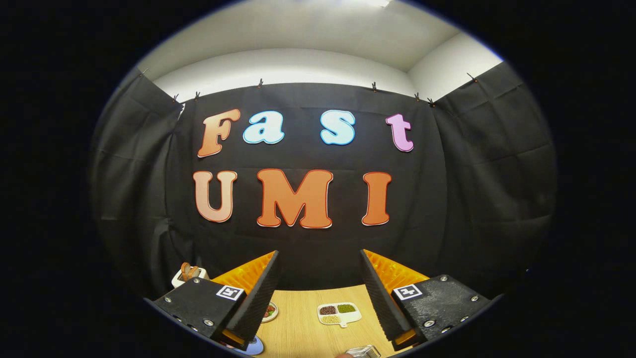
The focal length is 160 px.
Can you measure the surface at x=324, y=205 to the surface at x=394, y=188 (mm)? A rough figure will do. 366 mm
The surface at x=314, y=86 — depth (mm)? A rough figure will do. 801 mm
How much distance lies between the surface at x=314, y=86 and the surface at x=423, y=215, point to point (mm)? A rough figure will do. 1057 mm
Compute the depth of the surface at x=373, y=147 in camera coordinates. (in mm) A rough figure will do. 777 mm
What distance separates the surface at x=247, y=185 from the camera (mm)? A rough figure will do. 724 mm
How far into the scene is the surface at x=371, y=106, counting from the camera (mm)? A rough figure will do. 807 mm
